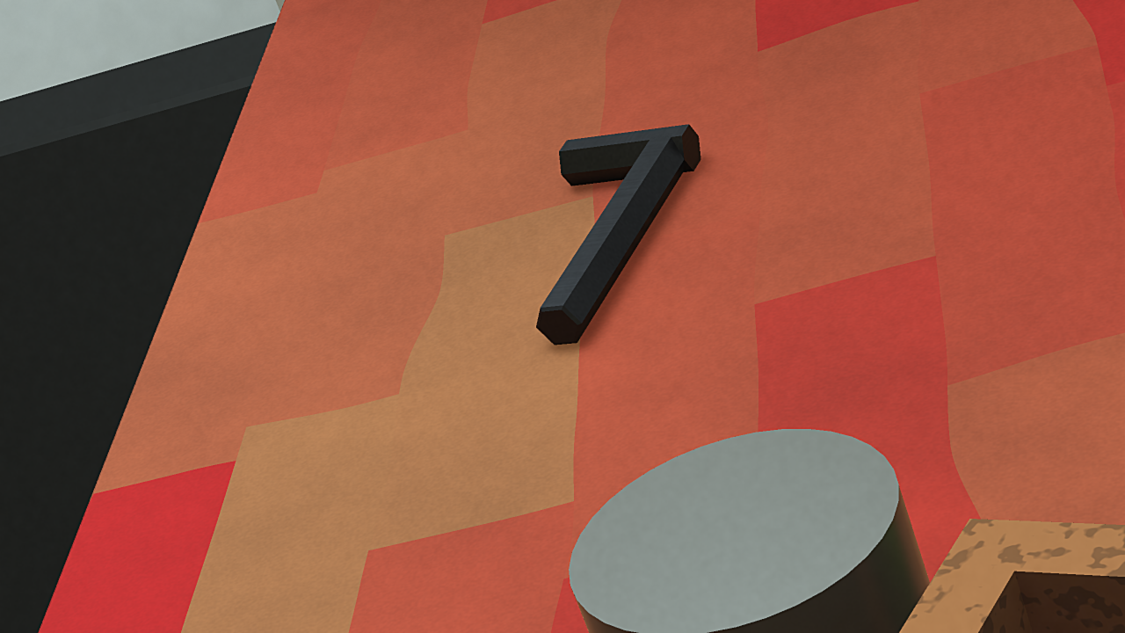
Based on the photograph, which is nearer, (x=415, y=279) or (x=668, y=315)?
(x=668, y=315)

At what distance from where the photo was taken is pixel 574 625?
424mm

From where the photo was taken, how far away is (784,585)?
11.28 inches

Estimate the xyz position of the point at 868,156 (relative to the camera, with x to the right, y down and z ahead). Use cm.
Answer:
(6.0, -3.1, 53.1)

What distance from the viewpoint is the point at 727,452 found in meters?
0.31

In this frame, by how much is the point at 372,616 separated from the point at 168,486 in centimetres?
7.7

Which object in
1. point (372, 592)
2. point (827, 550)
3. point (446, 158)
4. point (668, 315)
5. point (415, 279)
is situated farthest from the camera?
point (446, 158)

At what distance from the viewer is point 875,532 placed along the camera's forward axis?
0.29m

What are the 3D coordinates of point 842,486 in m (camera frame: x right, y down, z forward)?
(0.031, 0.019, 0.299)

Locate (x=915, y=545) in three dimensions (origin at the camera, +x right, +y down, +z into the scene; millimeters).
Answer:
(38, 25, 298)

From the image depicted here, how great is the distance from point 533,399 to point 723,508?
18.9 cm

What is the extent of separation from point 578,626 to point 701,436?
51 millimetres

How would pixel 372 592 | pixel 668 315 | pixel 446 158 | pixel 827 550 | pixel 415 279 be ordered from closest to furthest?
pixel 827 550 → pixel 372 592 → pixel 668 315 → pixel 415 279 → pixel 446 158

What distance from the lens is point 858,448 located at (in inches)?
12.00

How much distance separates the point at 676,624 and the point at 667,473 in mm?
30

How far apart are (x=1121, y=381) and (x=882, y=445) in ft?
0.13

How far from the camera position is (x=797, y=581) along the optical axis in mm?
286

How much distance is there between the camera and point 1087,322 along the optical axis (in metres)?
0.45

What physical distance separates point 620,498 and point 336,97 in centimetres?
35.1

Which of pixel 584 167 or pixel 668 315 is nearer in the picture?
pixel 668 315

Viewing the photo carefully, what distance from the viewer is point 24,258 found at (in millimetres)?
1561

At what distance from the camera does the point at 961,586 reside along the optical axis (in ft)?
0.89
